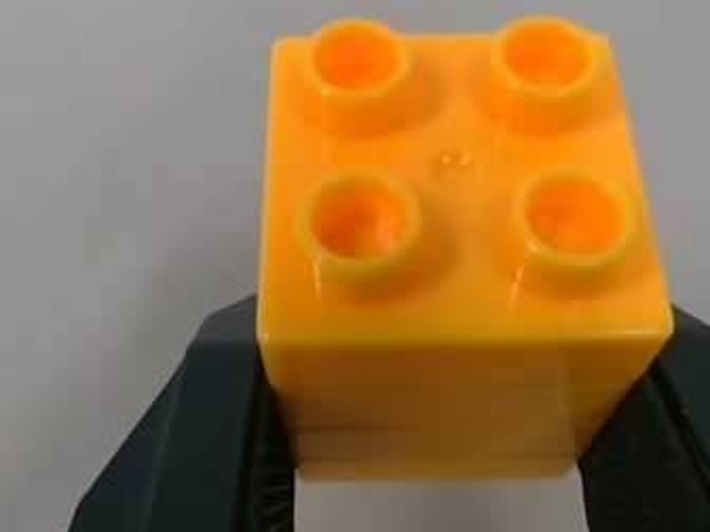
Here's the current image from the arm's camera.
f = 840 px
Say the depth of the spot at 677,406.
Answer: ~6.9 centimetres.
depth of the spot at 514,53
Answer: ~8.0 centimetres.
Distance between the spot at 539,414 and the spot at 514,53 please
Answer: ~3.5 centimetres.
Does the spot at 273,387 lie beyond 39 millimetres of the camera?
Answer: Yes.
